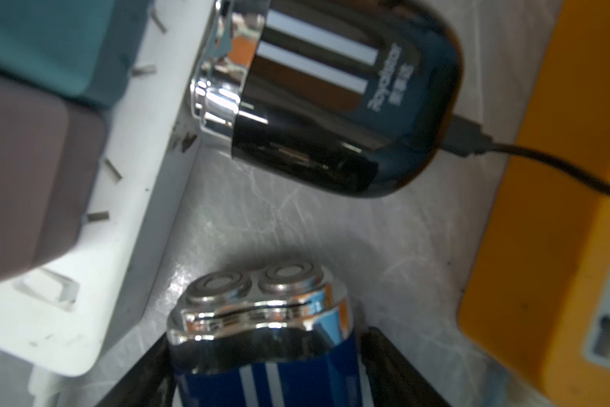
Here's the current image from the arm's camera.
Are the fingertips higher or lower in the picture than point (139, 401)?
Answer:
Higher
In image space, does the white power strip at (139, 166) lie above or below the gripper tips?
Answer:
Above
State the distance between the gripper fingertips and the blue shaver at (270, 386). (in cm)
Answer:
2.7 centimeters
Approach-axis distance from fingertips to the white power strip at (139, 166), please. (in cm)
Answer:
0.6 centimeters
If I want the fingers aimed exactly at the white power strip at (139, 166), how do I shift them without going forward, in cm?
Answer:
Left: 3.9 centimeters, then up: 6.3 centimeters
